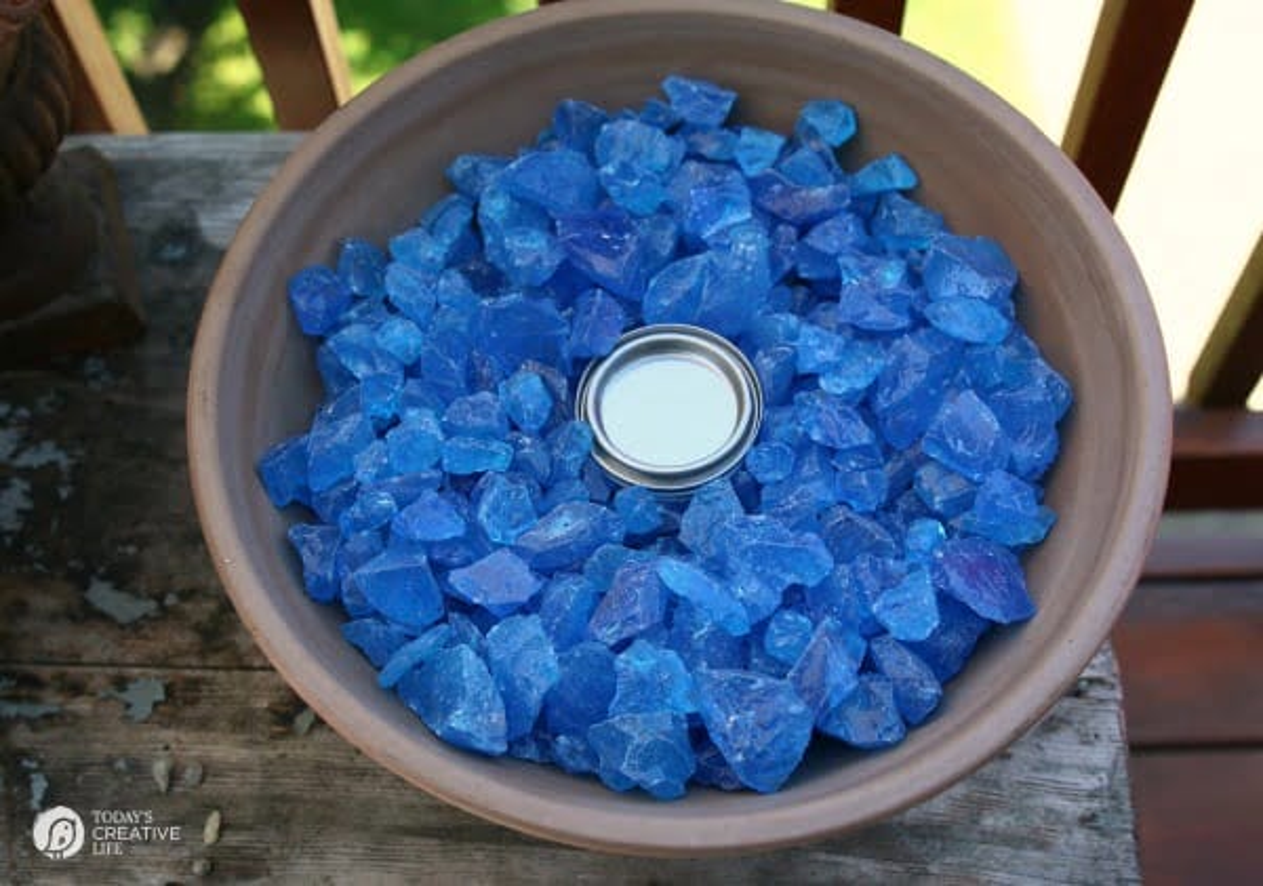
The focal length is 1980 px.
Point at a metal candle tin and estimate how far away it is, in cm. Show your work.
Location: (670, 407)
Opposite edges: (577, 415), (760, 398)
Size in pixels = √((760 − 577)² + (415 − 398)²) = 184 px
Physical size ≈ 7.9 cm
Depth = focal length × physical size ÷ size in pixels = 1980 × 7.9 ÷ 184 = 85.0 cm
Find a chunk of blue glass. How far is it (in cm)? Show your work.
Location: (520, 670)
Opposite edges: (518, 615), (523, 735)
Size in pixels = √((523 − 518)² + (735 − 615)²) = 120 px
Physical size ≈ 4.6 cm
Depth = focal length × physical size ÷ size in pixels = 1980 × 4.6 ÷ 120 = 75.9 cm
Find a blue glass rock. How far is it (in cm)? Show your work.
Location: (754, 725)
Opposite edges: (704, 670), (790, 773)
Size in pixels = √((790 − 704)² + (773 − 670)²) = 134 px
Physical size ≈ 5.0 cm
Depth = focal length × physical size ÷ size in pixels = 1980 × 5.0 ÷ 134 = 73.9 cm
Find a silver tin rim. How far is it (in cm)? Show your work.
Location: (672, 346)
Opposite edges: (582, 419), (760, 388)
Size in pixels = √((760 − 582)² + (419 − 388)²) = 181 px
Physical size ≈ 7.7 cm
Depth = focal length × physical size ÷ size in pixels = 1980 × 7.7 ÷ 181 = 84.2 cm
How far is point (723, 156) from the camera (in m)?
0.872
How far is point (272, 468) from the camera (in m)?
0.791
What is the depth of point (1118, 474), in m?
0.754
